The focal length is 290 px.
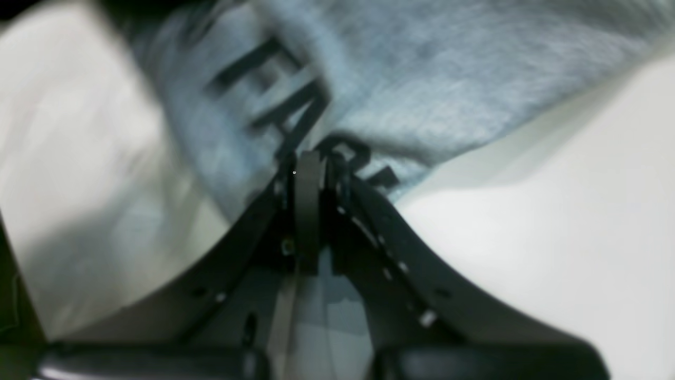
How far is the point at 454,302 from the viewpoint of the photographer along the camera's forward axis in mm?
54

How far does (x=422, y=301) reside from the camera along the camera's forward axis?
0.180ft

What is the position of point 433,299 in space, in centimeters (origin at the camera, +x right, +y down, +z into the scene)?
(1.8, 2.1, 5.4)

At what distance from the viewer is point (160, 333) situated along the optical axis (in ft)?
0.149

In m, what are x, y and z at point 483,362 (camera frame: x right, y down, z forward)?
(0.019, 0.023, 0.038)

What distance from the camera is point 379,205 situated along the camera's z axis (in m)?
0.084

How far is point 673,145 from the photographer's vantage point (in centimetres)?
9.2

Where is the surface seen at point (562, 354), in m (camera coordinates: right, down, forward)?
(0.031, 0.022, 0.039)

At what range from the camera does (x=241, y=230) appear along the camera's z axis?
0.076 m

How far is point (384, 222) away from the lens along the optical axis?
7.7cm

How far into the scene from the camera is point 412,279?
59 millimetres

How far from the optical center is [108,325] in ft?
0.155
